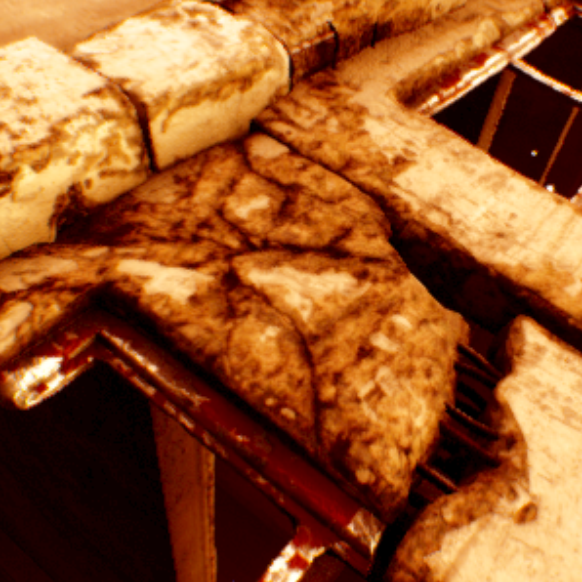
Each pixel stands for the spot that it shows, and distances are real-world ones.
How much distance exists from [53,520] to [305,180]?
20.1 feet

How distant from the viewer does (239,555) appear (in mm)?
14883

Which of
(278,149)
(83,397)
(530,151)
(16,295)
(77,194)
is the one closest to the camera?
(16,295)

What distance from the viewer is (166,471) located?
3.32 meters

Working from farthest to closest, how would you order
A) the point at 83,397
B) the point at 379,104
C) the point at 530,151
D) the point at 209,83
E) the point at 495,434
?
the point at 530,151, the point at 83,397, the point at 379,104, the point at 209,83, the point at 495,434

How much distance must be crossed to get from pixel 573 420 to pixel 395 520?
0.43 m

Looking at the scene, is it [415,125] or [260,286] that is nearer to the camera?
[260,286]

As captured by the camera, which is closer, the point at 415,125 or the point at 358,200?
the point at 358,200

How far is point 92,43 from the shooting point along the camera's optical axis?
5.51ft

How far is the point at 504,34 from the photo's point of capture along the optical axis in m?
2.46

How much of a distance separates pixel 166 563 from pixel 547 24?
4.03 meters

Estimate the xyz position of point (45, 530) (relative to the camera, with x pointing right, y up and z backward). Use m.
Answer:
(-2.61, -2.62, -7.61)

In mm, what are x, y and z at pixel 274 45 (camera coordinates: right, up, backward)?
(-37, 703, -1778)

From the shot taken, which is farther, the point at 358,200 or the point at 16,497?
the point at 16,497

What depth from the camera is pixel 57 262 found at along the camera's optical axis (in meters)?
1.44

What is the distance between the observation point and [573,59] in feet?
21.1

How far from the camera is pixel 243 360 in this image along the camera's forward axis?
1.31m

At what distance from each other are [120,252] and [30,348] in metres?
0.27

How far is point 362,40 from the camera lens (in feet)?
6.87

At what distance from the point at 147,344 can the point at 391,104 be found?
3.56 feet

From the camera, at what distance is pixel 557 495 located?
115 centimetres

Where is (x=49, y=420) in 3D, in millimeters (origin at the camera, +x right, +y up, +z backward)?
(-1448, -790, -4237)

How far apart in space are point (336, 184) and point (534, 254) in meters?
0.56
